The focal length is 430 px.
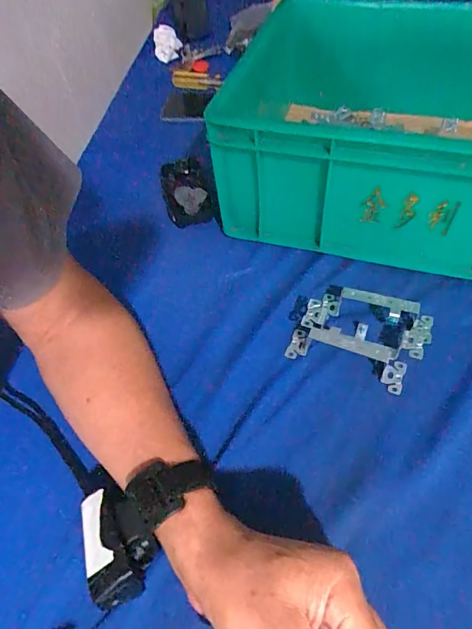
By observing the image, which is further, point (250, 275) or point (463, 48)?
point (463, 48)

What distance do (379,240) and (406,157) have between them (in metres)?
0.10

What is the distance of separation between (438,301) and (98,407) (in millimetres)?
339

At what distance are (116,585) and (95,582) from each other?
0.56 inches

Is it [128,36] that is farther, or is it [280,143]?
[128,36]

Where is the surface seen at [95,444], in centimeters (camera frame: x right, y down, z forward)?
(-10.7, 9.9, 32.5)

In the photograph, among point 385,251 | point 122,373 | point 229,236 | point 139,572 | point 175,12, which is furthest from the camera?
point 175,12

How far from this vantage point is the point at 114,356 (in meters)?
0.34

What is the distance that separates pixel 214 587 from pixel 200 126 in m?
0.59

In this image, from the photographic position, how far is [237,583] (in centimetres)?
22.9

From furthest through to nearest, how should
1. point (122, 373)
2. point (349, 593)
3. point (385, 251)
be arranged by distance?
point (385, 251) → point (122, 373) → point (349, 593)

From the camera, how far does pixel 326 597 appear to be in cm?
22.6

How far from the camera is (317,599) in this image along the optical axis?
22.5cm

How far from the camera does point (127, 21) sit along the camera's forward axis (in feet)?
3.49

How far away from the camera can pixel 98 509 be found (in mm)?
298

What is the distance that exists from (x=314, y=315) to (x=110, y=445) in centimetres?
20.8

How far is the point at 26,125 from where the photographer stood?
30.0cm

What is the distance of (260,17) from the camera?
0.69m

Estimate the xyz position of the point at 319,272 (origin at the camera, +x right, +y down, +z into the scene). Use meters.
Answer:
(0.089, -0.046, 0.459)

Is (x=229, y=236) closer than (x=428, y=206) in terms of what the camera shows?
No

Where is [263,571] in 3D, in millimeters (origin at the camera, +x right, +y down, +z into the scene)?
(15, 139, 230)

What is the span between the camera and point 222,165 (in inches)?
16.98

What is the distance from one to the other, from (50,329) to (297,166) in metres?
0.26
